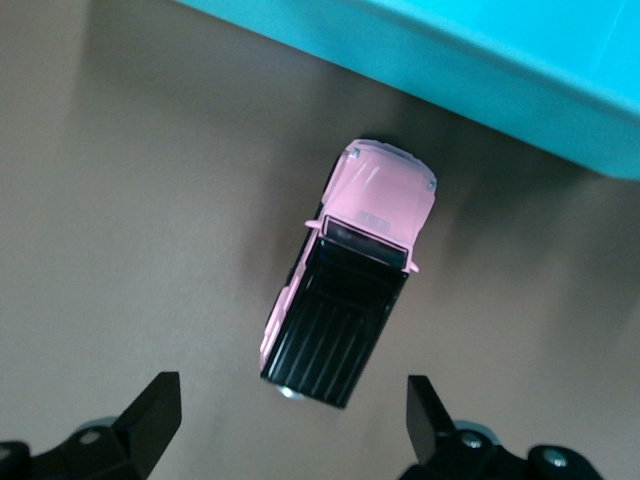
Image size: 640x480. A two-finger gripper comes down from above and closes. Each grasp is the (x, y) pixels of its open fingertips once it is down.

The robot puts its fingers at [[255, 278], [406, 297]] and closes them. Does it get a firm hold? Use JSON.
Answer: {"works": true}

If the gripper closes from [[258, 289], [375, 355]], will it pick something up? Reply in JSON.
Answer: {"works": true}

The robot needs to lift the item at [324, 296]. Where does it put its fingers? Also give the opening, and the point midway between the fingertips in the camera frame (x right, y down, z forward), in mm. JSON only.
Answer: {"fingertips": [[279, 231], [407, 286]], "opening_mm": 71, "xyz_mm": [11, 9, 196]}

